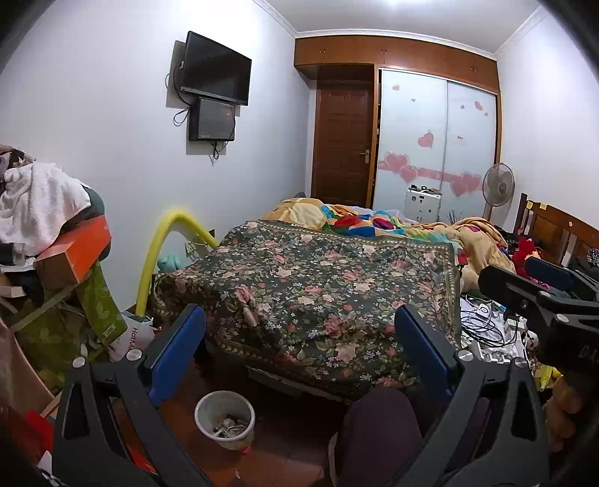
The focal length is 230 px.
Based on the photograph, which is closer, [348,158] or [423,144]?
[423,144]

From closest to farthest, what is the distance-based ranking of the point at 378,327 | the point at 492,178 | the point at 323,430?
the point at 378,327, the point at 323,430, the point at 492,178

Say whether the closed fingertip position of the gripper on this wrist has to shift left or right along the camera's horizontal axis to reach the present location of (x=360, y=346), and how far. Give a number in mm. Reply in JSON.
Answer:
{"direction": "right", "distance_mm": 154}

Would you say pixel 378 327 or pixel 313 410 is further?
pixel 313 410

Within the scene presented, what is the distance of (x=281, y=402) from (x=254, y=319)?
1.476 feet

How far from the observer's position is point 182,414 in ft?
1.966

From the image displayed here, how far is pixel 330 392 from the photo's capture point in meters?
0.513

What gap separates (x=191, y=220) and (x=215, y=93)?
0.854 metres

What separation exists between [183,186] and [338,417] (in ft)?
4.854

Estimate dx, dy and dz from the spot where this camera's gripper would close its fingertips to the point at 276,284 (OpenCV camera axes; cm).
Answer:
(-7.1, 9.6, 56.3)

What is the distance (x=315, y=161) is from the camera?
3.186 metres

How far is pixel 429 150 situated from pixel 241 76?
6.491ft

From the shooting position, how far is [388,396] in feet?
1.169

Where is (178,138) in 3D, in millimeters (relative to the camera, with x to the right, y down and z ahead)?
(-734, -623, 1151)

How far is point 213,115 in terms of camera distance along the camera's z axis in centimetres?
126.9

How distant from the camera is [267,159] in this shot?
2207 mm

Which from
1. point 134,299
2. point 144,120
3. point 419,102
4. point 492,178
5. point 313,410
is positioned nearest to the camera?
point 313,410

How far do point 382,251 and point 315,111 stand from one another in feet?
9.119

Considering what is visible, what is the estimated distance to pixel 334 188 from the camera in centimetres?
321.6

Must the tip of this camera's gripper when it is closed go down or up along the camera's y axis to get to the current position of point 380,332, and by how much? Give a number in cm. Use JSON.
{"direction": "down", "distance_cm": 19.9}

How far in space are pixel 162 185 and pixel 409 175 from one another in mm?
2302

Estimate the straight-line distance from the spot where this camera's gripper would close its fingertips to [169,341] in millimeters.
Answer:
75

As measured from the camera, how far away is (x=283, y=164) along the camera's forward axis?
2.560 meters

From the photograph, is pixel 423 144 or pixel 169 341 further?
pixel 423 144

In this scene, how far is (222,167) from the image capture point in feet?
5.244

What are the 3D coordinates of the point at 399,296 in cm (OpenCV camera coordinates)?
(30.9, 17.1, 65.3)

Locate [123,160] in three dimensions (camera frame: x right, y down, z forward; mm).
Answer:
(-882, -402, 843)
